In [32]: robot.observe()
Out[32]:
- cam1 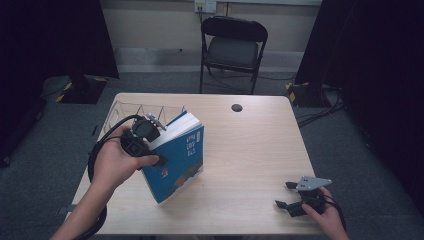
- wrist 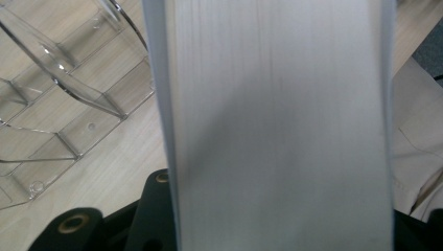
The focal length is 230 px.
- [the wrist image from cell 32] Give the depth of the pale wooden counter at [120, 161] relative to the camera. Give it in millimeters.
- 304 millimetres.
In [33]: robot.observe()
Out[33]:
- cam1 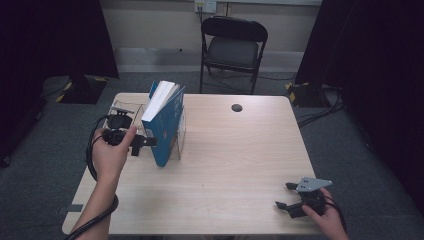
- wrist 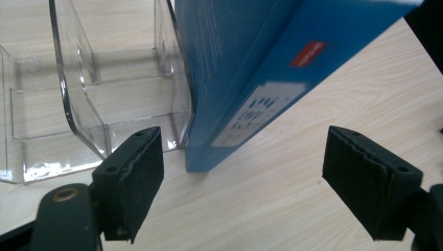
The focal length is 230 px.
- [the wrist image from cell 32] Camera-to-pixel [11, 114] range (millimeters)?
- 300 millimetres.
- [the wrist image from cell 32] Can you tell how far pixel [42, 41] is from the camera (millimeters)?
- 314 millimetres.
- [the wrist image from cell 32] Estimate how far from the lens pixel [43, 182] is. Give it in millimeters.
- 295 millimetres.
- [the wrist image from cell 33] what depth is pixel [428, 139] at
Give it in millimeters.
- 392 millimetres.
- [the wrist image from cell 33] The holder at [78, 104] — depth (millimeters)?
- 160 millimetres.
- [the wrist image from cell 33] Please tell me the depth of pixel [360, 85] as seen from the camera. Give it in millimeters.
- 390 millimetres.
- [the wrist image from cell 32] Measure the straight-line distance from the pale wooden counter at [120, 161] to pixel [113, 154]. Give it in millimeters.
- 14 millimetres.
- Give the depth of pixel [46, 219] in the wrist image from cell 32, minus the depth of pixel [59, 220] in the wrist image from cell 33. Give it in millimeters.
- 238 millimetres.
